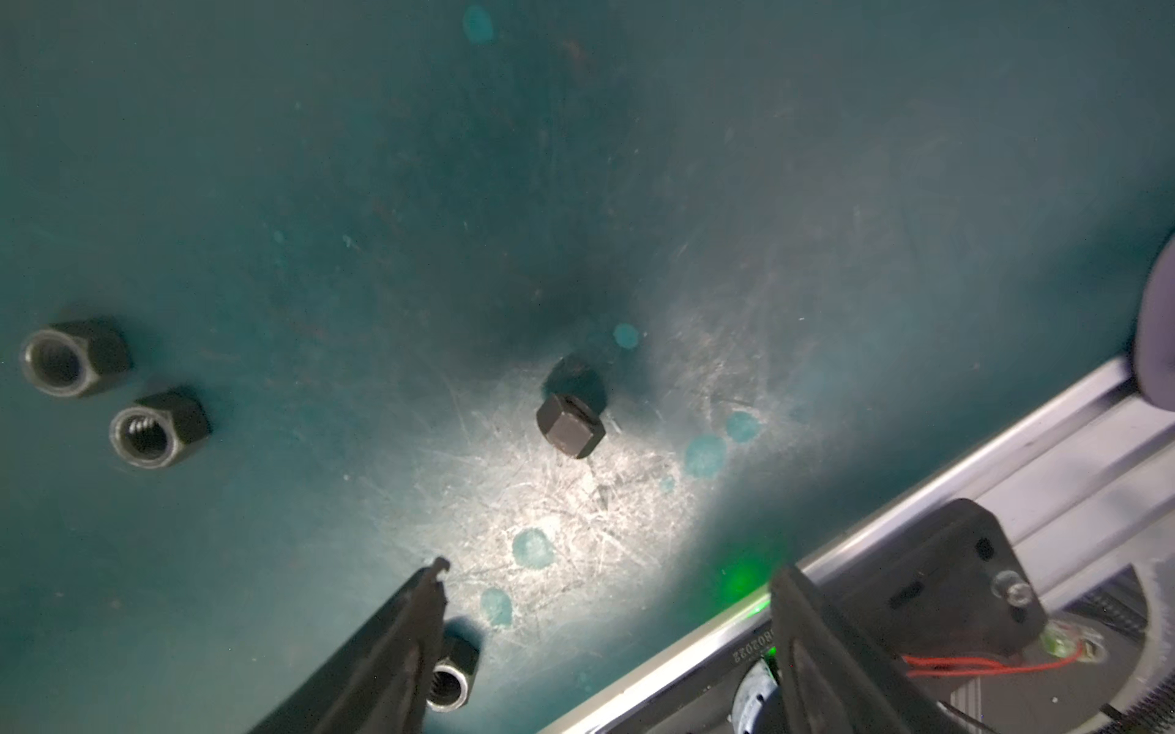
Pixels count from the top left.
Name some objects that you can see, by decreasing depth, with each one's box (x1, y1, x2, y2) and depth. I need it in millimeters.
metal hex nut: [109, 392, 211, 469], 142 mm
metal hex nut: [536, 393, 605, 459], 132 mm

